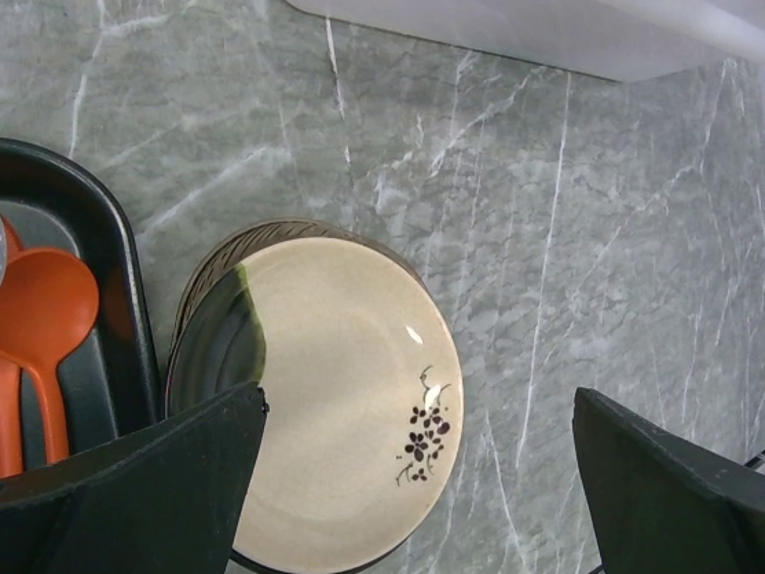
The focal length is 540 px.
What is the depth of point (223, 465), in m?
0.121
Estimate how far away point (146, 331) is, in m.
0.212
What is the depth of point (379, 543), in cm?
25.3
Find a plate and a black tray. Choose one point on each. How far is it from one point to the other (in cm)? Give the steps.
Plate: at (344, 340), depth ≈ 26.8 cm
Black tray: at (57, 205), depth ≈ 20.6 cm
Gap across the image ≈ 11.4 cm
Depth gap = 26.8 − 20.6 = 6.2 cm
Total distance = √(gap across the image² + depth gap²) = √(11.4² + 6.2²) = 13.0 cm
